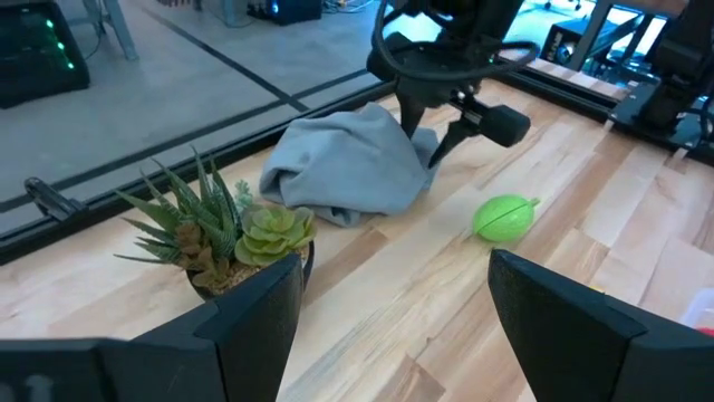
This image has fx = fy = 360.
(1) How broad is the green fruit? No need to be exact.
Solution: 6 centimetres
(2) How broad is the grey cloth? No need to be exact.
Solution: 20 centimetres
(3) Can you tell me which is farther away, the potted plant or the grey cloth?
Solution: the grey cloth
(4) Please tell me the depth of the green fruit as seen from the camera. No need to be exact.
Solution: 38 centimetres
